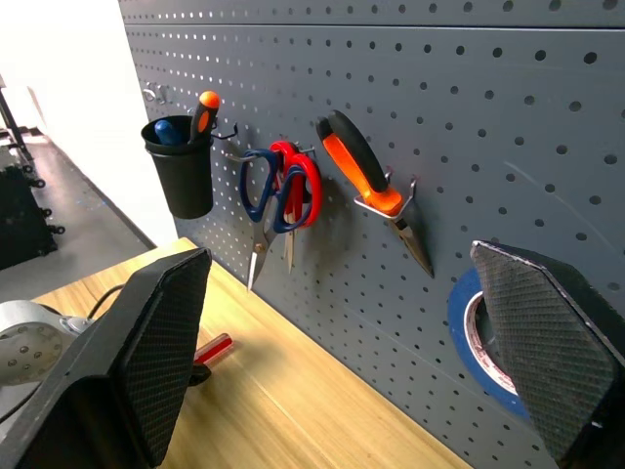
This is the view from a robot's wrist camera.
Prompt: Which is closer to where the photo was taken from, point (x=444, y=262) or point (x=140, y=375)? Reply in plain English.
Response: Comparing point (x=444, y=262) and point (x=140, y=375), the smaller distance from the camera belongs to point (x=140, y=375).

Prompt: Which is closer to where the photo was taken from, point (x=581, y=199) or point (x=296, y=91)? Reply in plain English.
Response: Comparing point (x=581, y=199) and point (x=296, y=91), the smaller distance from the camera belongs to point (x=581, y=199).

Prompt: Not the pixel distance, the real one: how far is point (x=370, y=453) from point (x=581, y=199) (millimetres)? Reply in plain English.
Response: The distance separating point (x=370, y=453) and point (x=581, y=199) is roughly 332 millimeters.

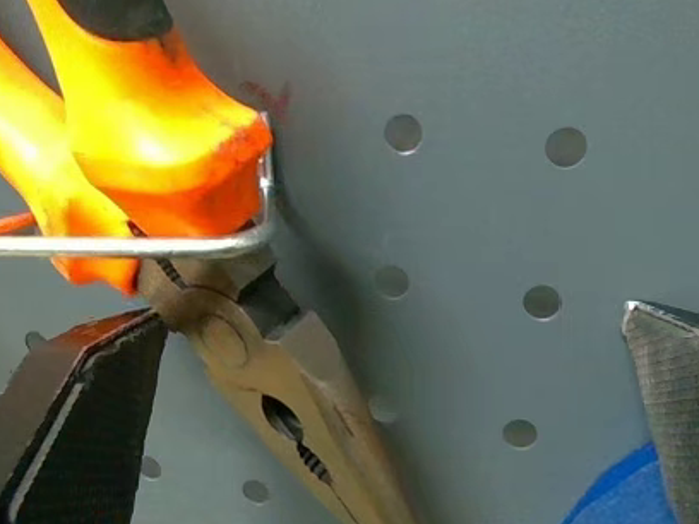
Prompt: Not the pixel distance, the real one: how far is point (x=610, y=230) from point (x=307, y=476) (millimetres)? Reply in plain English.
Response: The distance separating point (x=610, y=230) and point (x=307, y=476) is roughly 61 millimeters.

